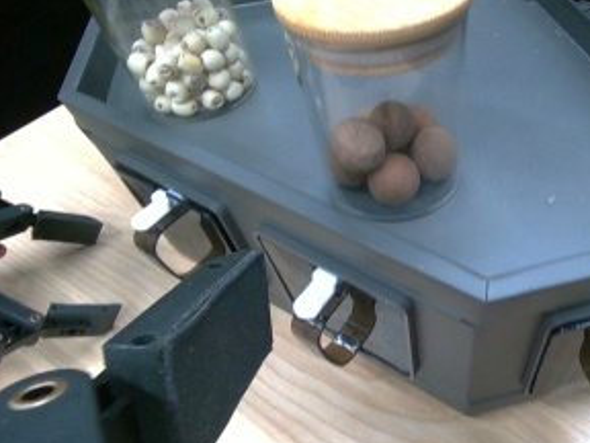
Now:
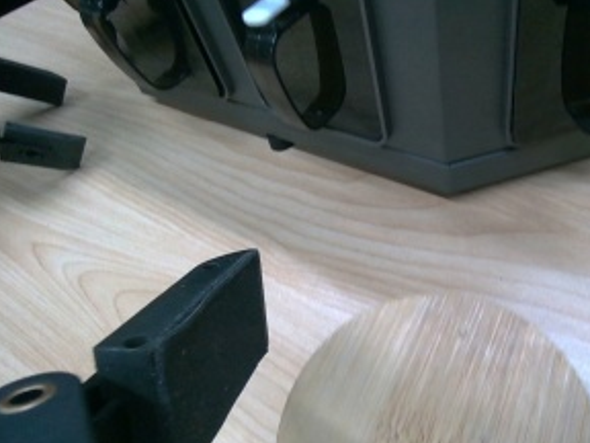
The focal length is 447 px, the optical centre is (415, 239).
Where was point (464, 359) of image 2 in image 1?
out of view
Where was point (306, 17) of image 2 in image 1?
[348, 296]
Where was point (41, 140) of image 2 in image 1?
[82, 318]
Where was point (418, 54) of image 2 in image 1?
[453, 350]
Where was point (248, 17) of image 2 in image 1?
[299, 309]
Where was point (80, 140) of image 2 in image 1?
[116, 309]
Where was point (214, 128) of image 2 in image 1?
hidden
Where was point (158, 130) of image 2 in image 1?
hidden
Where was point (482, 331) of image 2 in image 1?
out of view
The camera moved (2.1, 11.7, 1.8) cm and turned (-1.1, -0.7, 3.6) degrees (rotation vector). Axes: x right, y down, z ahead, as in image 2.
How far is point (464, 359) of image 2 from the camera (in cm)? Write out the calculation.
Same point in image 1: out of view, so can't triangulate
Depth ≈ 10.1 cm
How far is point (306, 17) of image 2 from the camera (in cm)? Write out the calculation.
Same point in image 1: (348, 296)
Lens distortion: small
Corrected for the turn = (348, 296) rotated by (1.1, 0.7, -3.6) degrees = (357, 291)
Disparity in y = 291 - 17 = 274 px
Pixels from centre = 291 - 239 = 52 px
Depth = (focal length × move down - pixels from centre × move ahead) / disparity = (447 × 11.7 - 52 × 1.8) / 274 = (5229.9 - 93.6) / 274 = 5136.3 / 274 = 18.7 cm
